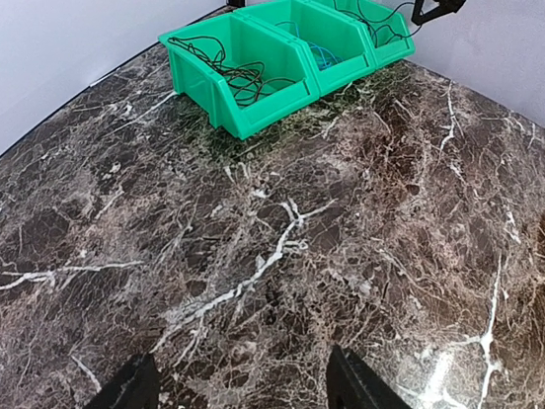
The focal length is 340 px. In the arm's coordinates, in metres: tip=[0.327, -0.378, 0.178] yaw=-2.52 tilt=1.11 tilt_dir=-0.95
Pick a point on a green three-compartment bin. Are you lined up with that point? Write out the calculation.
Green three-compartment bin: at (281, 34)
Spot straight below the gripper: (244, 403)
Offset right in the picture ≈ 0.054 m
Offset up in the picture ≈ 0.377 m
Picture right, in the arm's axes = (cos(yaw), sin(yaw)) = (cos(-2.52), sin(-2.52)) = (-0.813, -0.582)
Picture up, in the arm's axes = (-sin(yaw), cos(yaw)) = (0.582, -0.813)
Move = offset right × picture right + offset up × picture up = 0.054 × (-0.813, -0.582) + 0.377 × (0.582, -0.813) = (0.176, -0.338) m
Target = tip + move = (0.327, -0.378) + (0.176, -0.338) = (0.503, -0.716) m
Length of the move = √(0.176² + (-0.338)²) = 0.381 m
Lined up (within 0.02 m)? 0.381 ≥ 0.02, so no
